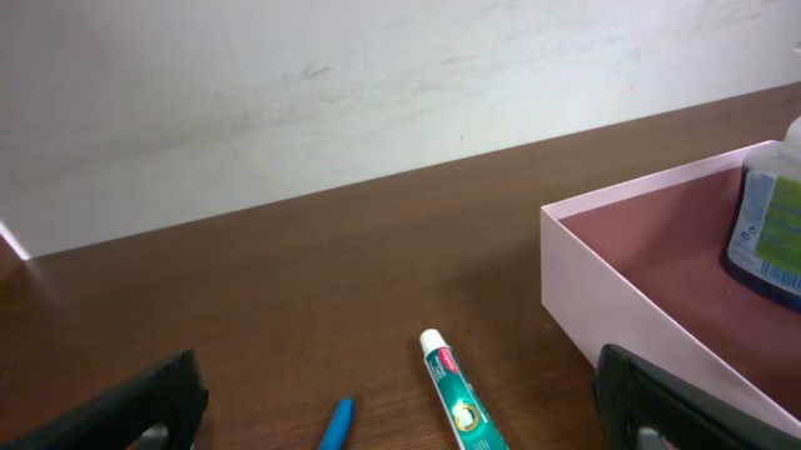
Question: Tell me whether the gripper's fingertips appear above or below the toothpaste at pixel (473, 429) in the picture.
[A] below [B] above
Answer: B

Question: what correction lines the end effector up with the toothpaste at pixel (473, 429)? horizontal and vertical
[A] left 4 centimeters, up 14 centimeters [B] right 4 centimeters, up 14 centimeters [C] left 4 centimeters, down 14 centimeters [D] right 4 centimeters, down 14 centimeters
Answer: D

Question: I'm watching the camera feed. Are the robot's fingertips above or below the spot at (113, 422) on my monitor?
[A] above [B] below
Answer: A

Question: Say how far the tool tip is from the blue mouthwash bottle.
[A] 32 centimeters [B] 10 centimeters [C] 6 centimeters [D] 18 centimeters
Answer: A

